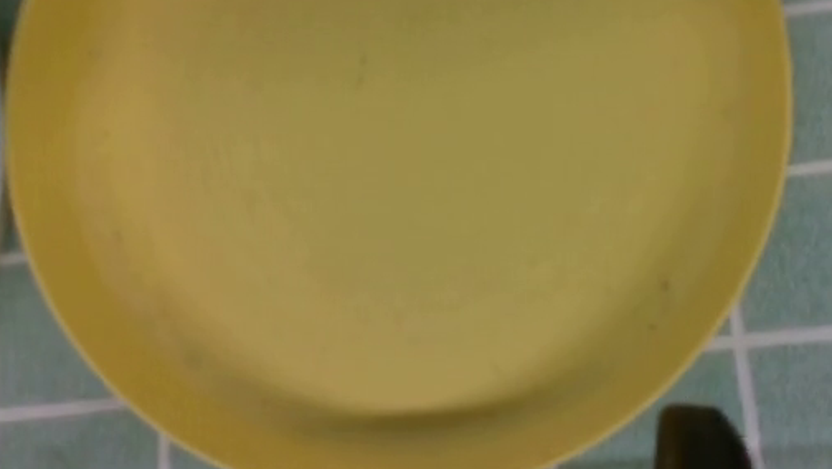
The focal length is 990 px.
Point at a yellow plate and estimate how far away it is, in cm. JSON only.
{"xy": [400, 119], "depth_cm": 27.0}
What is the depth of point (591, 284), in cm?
26.0
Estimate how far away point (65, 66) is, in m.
0.28
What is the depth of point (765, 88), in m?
0.25
